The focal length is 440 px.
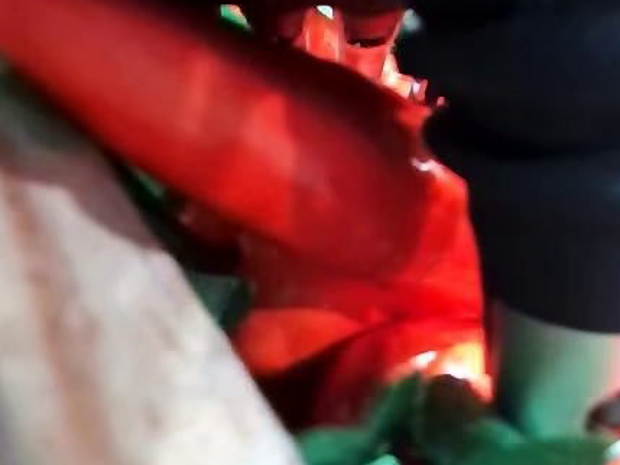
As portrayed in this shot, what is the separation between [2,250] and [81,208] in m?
0.01

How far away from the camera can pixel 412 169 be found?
0.278ft

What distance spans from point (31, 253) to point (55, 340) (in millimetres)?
15

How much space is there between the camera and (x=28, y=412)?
62 millimetres

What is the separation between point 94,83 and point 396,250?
0.205ft

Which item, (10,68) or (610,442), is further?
(10,68)

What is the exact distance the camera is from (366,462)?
3.39 inches

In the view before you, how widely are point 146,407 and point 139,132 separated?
4.7 centimetres

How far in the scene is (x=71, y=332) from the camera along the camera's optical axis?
6.8 cm

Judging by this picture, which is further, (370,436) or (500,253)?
(370,436)

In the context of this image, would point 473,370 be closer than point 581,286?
No

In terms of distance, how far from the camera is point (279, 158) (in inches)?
3.17

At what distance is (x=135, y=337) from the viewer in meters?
0.07

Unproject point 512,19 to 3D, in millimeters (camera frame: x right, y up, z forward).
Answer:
(22, 23, 48)

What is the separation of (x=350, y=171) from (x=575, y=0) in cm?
4.4

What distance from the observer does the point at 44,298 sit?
70 mm

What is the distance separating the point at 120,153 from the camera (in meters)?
0.09

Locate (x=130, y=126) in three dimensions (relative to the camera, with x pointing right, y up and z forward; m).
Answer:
(-0.032, 0.019, 0.080)

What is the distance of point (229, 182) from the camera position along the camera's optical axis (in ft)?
0.27

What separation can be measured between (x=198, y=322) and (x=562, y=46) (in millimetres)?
64

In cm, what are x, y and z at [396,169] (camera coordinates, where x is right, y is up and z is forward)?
(1.7, 1.2, 8.4)
